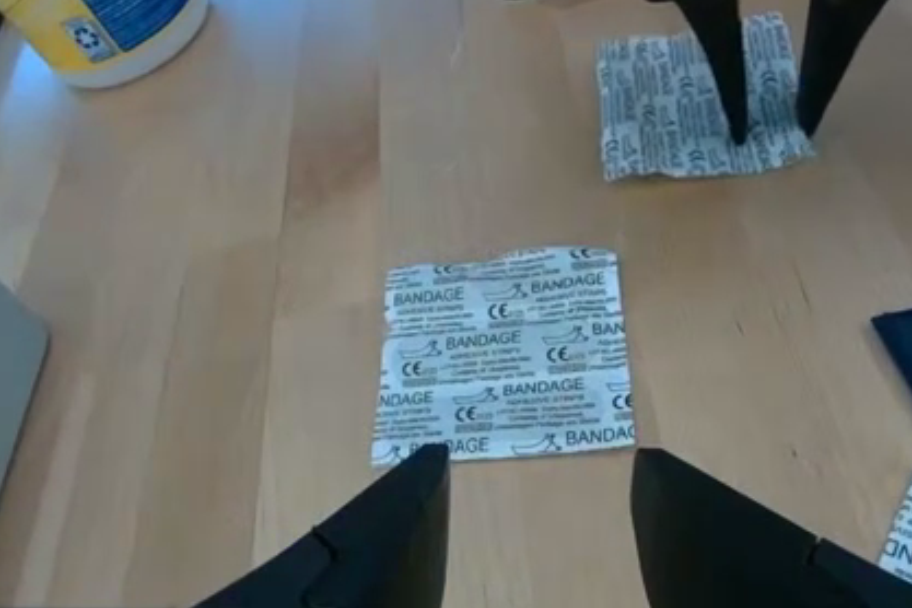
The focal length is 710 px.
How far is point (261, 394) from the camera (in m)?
0.273
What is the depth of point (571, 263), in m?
0.269
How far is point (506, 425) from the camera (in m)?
0.241
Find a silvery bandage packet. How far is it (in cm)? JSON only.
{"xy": [504, 353], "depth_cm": 25.6}
